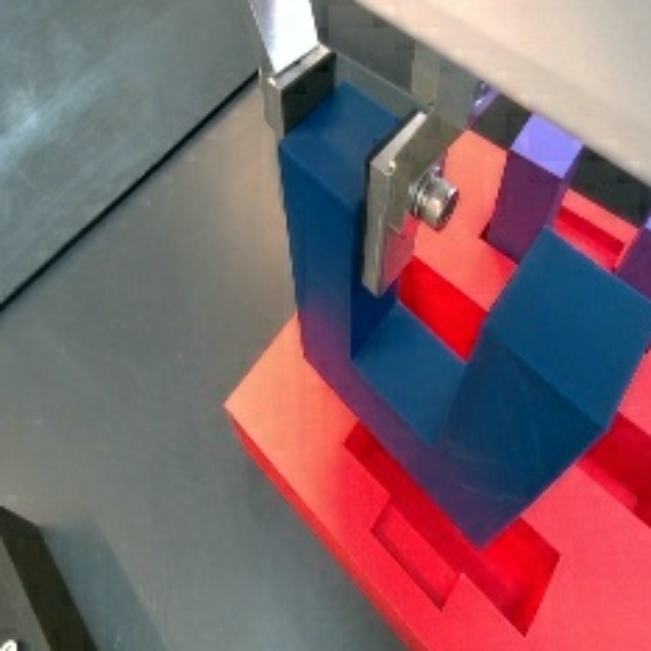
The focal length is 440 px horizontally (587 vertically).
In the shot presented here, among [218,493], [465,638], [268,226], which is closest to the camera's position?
[465,638]

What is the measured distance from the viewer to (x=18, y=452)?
11.88 inches

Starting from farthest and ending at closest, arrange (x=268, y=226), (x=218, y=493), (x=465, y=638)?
1. (x=268, y=226)
2. (x=218, y=493)
3. (x=465, y=638)

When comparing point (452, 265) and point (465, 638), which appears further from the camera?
point (452, 265)

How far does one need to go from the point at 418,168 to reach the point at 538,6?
50 millimetres

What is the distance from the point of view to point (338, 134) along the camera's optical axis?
0.423 ft

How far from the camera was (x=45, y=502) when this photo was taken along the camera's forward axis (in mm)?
285

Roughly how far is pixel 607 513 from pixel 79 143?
432mm

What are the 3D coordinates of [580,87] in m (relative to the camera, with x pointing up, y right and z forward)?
(0.026, 0.037, 0.063)

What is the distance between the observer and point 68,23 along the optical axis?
371 mm

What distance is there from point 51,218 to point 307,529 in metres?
0.295

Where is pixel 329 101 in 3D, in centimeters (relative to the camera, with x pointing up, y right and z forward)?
(5.3, 0.1, 13.5)

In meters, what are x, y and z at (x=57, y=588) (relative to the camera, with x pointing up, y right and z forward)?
(-0.115, -0.156, 0.250)

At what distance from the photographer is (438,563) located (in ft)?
0.695

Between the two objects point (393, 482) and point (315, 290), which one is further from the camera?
point (393, 482)

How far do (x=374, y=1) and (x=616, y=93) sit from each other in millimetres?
43

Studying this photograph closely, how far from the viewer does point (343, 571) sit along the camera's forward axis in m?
0.255

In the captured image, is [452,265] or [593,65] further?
[452,265]

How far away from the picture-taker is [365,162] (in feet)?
0.371

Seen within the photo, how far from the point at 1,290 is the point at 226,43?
0.882ft

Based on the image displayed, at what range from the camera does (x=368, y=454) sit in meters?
0.268

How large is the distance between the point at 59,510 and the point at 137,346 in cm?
9.7

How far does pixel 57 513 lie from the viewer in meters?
0.282
